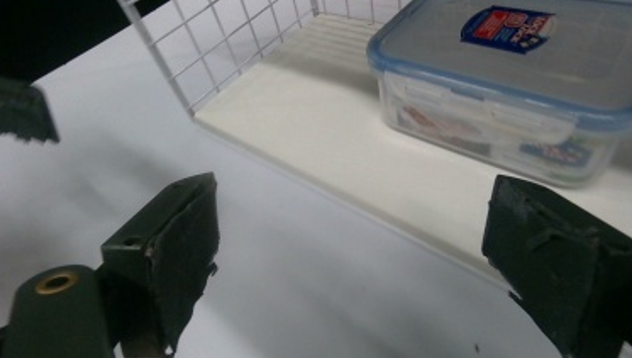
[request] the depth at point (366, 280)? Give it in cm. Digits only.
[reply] 17.8
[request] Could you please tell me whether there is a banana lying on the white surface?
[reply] No, there isn't.
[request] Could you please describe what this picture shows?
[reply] Dark gripper fingers are in the foreground, with a clear plastic container with a blue-rimmed lid resting on a white board beside a white wire grid.
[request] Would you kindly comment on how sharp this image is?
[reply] The image is somewhat soft and grainy, with little fine detail.
